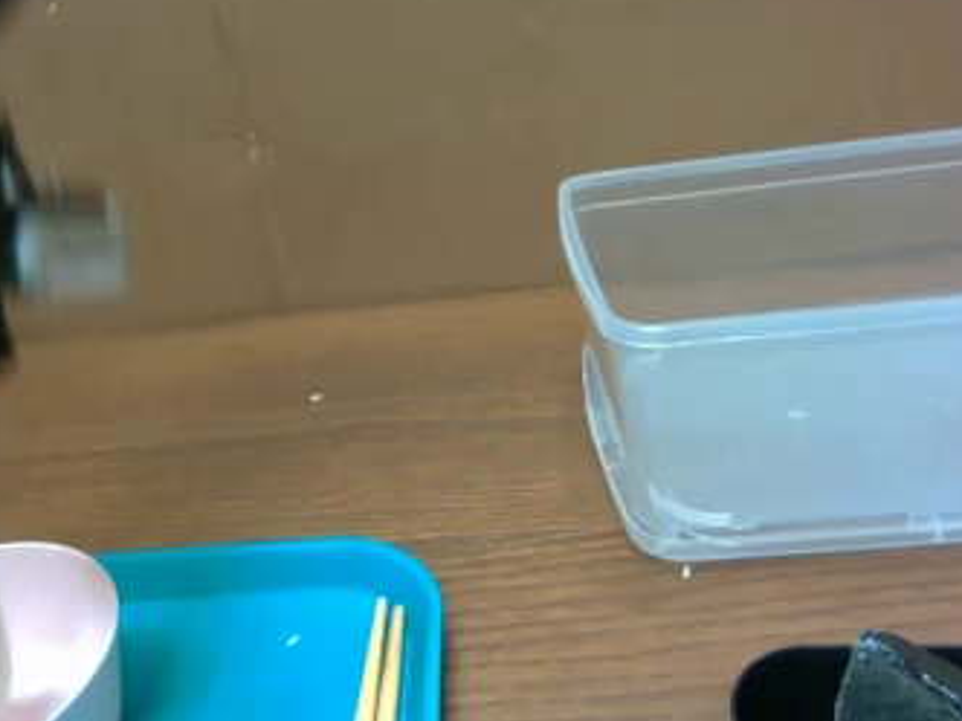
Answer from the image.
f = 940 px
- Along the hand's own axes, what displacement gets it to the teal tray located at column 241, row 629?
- 5.8 cm to the left, then 18.8 cm down, then 21.6 cm forward
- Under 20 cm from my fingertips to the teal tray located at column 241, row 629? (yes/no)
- no
